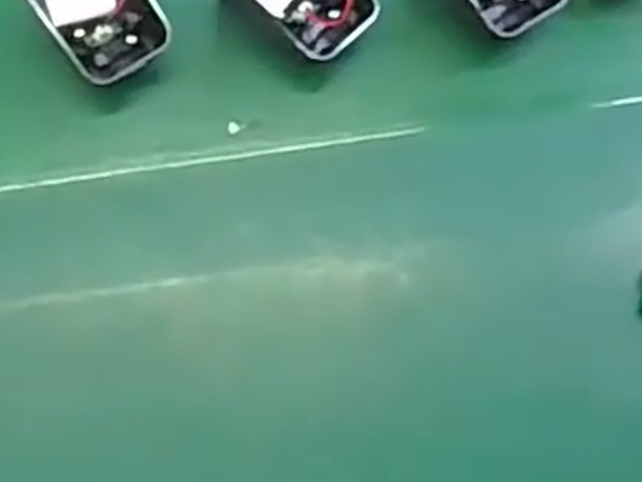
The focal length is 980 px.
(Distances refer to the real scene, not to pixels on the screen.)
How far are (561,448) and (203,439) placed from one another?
0.147 m

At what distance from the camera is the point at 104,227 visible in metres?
0.407

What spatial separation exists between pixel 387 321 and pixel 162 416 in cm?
10.5

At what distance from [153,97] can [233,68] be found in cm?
3.8

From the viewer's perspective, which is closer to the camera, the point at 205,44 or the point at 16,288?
the point at 16,288

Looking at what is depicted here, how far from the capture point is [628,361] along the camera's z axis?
1.353 ft

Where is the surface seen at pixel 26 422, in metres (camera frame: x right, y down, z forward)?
(-0.121, 0.075, 0.394)

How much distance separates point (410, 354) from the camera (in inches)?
16.99

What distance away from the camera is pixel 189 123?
418 millimetres

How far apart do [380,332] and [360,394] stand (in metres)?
0.029

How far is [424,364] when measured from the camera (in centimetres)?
43.2

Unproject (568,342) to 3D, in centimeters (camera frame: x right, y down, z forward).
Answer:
(10.0, 4.2, 42.2)

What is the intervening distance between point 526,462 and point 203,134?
189 millimetres

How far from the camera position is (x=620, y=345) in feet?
1.362

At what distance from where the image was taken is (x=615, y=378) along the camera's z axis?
1.356 ft

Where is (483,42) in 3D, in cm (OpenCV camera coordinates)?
(7.1, -8.9, 45.3)

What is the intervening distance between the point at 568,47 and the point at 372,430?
0.191 meters

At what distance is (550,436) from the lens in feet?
1.367

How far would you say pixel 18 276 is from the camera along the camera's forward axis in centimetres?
38.9
